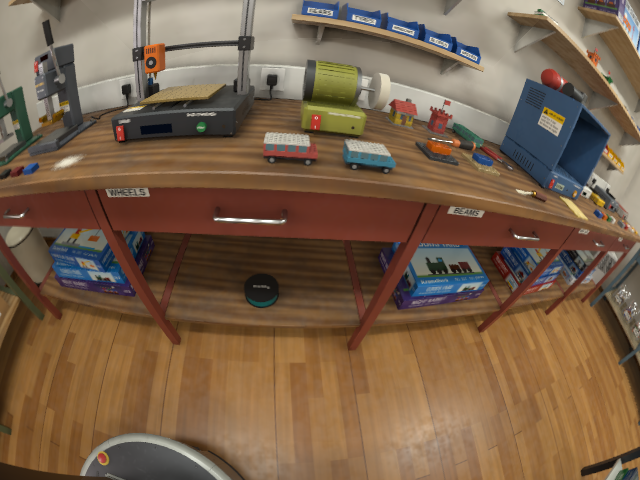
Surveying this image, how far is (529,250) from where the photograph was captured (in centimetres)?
113.2

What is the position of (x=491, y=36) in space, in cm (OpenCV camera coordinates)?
(71.8, -85.2, 66.1)

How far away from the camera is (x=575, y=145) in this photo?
0.684 m

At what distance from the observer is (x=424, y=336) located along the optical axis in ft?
3.836

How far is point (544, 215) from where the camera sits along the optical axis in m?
0.540

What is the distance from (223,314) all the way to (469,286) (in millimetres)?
1043

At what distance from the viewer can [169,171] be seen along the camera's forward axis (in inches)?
15.17

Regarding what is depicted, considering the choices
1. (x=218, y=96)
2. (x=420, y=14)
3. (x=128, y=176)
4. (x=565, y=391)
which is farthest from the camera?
(x=565, y=391)

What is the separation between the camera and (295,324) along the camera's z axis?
2.976 ft

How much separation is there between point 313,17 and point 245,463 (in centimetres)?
150.1

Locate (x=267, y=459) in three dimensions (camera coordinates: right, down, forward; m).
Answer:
(-0.192, 0.803, 0.685)

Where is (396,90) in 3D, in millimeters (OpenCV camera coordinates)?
(286, -558, 820)

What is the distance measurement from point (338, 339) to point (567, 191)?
3.958 feet

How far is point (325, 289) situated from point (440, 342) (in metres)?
0.686

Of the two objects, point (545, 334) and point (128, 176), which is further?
point (545, 334)

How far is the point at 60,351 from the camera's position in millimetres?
720

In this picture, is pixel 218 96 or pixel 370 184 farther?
pixel 218 96

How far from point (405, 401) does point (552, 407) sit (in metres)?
1.031

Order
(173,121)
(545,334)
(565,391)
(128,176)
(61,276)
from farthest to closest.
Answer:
(545,334)
(565,391)
(61,276)
(173,121)
(128,176)

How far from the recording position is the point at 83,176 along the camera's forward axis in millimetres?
351

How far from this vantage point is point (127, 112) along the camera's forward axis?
1.430 ft

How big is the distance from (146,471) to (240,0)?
1.501 meters
